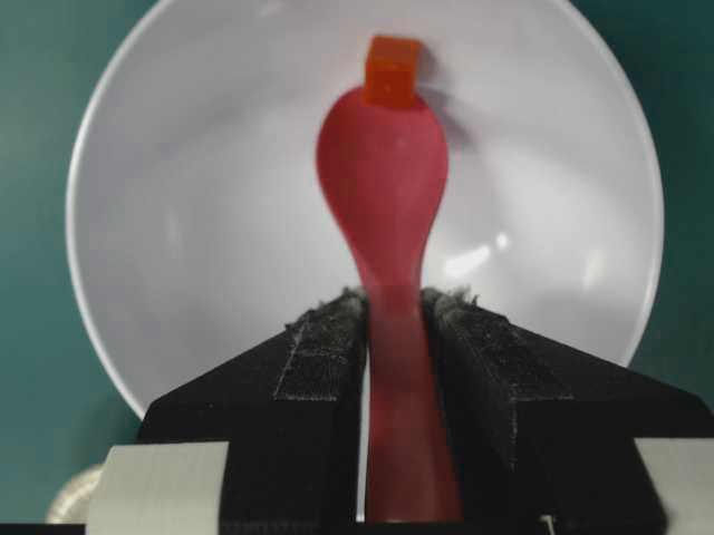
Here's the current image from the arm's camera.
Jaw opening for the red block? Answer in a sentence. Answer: I'd say 14 mm.
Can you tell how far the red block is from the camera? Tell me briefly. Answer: About 194 mm from the camera.
